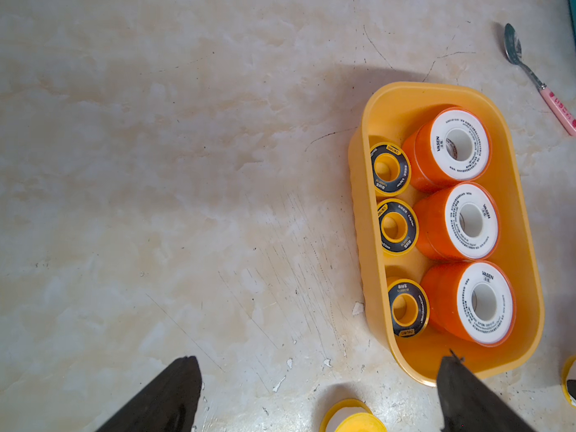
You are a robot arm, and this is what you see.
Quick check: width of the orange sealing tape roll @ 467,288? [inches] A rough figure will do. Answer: 3 in.
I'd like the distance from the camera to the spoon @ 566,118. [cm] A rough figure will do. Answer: 38 cm.
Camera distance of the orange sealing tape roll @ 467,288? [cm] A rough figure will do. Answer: 25 cm.
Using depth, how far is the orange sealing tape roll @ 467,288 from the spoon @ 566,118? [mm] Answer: 312 mm.
